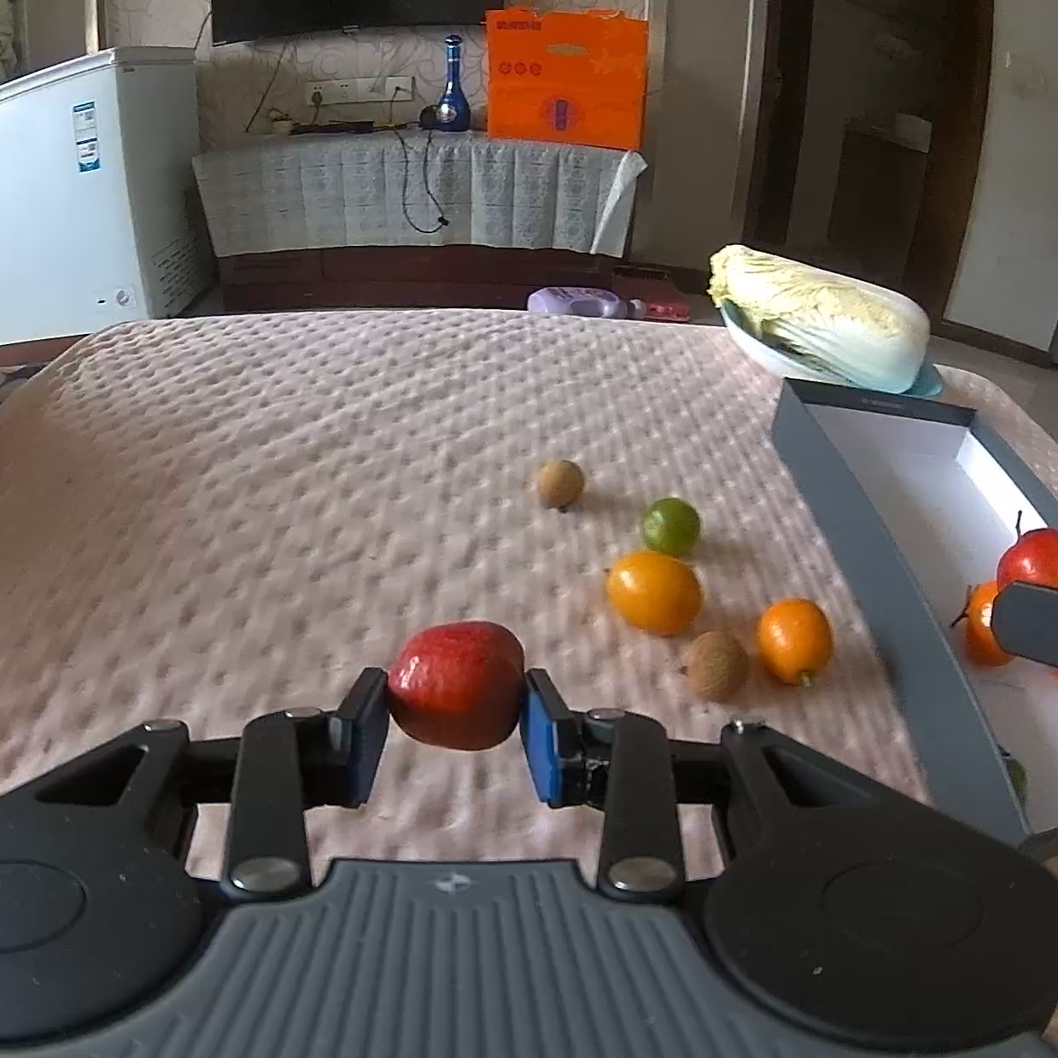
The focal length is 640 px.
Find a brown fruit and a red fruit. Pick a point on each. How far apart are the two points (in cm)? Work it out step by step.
Brown fruit: pixel (560, 483), depth ≈ 30.5 cm
Red fruit: pixel (455, 692), depth ≈ 14.0 cm
Gap in the image plane ≈ 7.9 cm
Depth gap = 30.5 − 14.0 = 16.5 cm
Distance = √(gap in the image plane² + depth gap²) = √(7.9² + 16.5²) = 18.3 cm
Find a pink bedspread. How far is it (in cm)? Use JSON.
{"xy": [253, 513], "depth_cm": 30.7}
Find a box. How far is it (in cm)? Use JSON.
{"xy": [876, 547], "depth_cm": 24.2}
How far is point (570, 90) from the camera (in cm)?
132.1
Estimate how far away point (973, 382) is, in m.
0.49
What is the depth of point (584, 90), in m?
1.31
